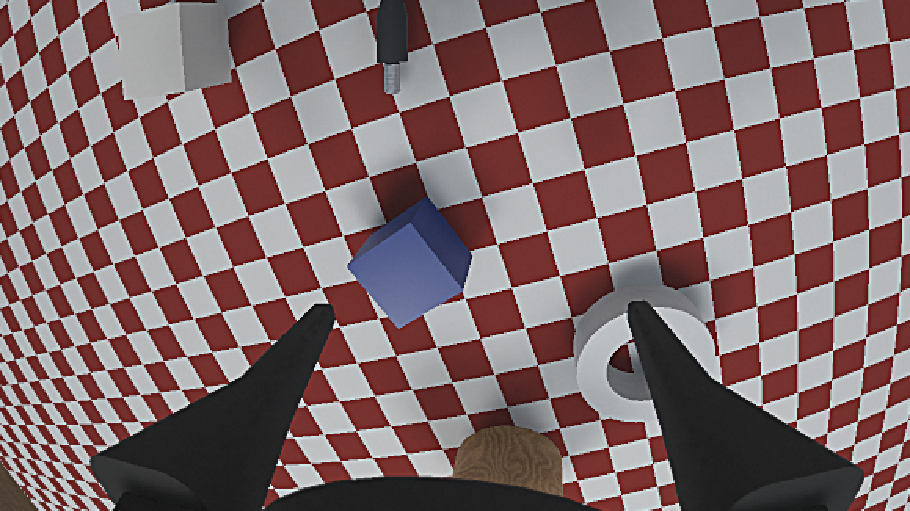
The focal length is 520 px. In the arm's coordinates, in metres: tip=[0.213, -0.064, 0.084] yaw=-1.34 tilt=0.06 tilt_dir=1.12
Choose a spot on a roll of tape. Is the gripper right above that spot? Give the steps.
Roll of tape: at (612, 331)
Going straight down, the gripper lands at: (492, 239)
Gap right in the image ≈ 0.045 m
Gap up in the image ≈ -0.028 m
Image right, in the arm's axes = (cos(yaw), sin(yaw)) = (cos(-1.34), sin(-1.34)) = (0.229, -0.973)
Image up, in the arm's axes = (-sin(yaw), cos(yaw)) = (0.973, 0.229)
Move = gap right · image right + gap up · image up = 0.045 · (0.229, -0.973) + (-0.028) · (0.973, 0.229) = (-0.017, -0.050) m
New position = tip + move = (0.213, -0.064) + (-0.017, -0.050) = (0.196, -0.114) m
Length of the move = √((-0.017)² + (-0.050)²) = 0.053 m
Lined up (within 0.02 m)? 0.053 ≥ 0.02, so no
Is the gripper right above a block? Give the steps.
Block: at (411, 264)
Going straight down, the gripper lands at: (492, 239)
Gap right in the image ≈ -0.024 m
Gap up in the image ≈ 0.003 m
Image right, in the arm's axes = (cos(yaw), sin(yaw)) = (cos(-1.34), sin(-1.34)) = (0.229, -0.973)
Image up, in the arm's axes = (-sin(yaw), cos(yaw)) = (0.973, 0.229)
Move = gap right · image right + gap up · image up = -0.024 · (0.229, -0.973) + 0.003 · (0.973, 0.229) = (-0.003, 0.024) m
New position = tip + move = (0.213, -0.064) + (-0.003, 0.024) = (0.210, -0.040) m
Length of the move = √((-0.003)² + 0.024²) = 0.024 m
Lined up (within 0.02 m)? 0.024 ≥ 0.02, so no
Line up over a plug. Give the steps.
Plug: at (391, 39)
Going straight down, the gripper lands at: (492, 239)
Gap right in the image ≈ -0.030 m
Gap up in the image ≈ 0.074 m
Image right, in the arm's axes = (cos(yaw), sin(yaw)) = (cos(-1.34), sin(-1.34)) = (0.229, -0.973)
Image up, in the arm's axes = (-sin(yaw), cos(yaw)) = (0.973, 0.229)
Move = gap right · image right + gap up · image up = -0.030 · (0.229, -0.973) + 0.074 · (0.973, 0.229) = (0.065, 0.046) m
New position = tip + move = (0.213, -0.064) + (0.065, 0.046) = (0.278, -0.018) m
Length of the move = √(0.065² + 0.046²) = 0.080 m
Lined up to begin with (within 0.02 m)? 0.080 ≥ 0.02, so no
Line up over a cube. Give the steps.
Cube: at (173, 49)
Going straight down, the gripper lands at: (492, 239)
Gap right in the image ≈ -0.104 m
Gap up in the image ≈ 0.079 m
Image right, in the arm's axes = (cos(yaw), sin(yaw)) = (cos(-1.34), sin(-1.34)) = (0.229, -0.973)
Image up, in the arm's axes = (-sin(yaw), cos(yaw)) = (0.973, 0.229)
Move = gap right · image right + gap up · image up = -0.104 · (0.229, -0.973) + 0.079 · (0.973, 0.229) = (0.053, 0.119) m
New position = tip + move = (0.213, -0.064) + (0.053, 0.119) = (0.266, 0.055) m
Length of the move = √(0.053² + 0.119²) = 0.130 m
Lined up to begin with (within 0.02 m)? 0.130 ≥ 0.02, so no
